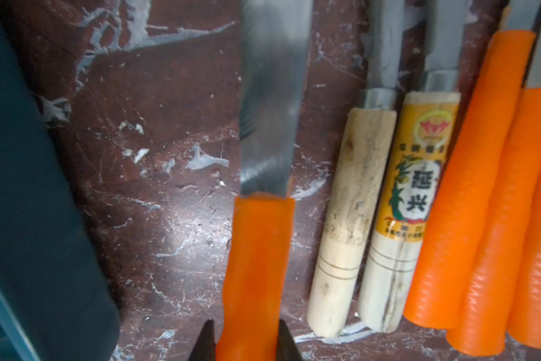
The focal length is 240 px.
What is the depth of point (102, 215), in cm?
16.0
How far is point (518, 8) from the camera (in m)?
0.101
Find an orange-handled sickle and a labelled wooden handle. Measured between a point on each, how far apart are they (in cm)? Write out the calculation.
Orange-handled sickle: at (454, 231), depth ≈ 12.3 cm
Labelled wooden handle: at (370, 127), depth ≈ 10.9 cm
Difference in the image plane ≈ 7.0 cm
Depth difference = 12.3 - 10.9 = 1.4 cm
Straight-line distance = √(difference in the image plane² + depth difference²) = √(7.0² + 1.4²) = 7.1 cm
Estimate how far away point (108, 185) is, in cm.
15.2
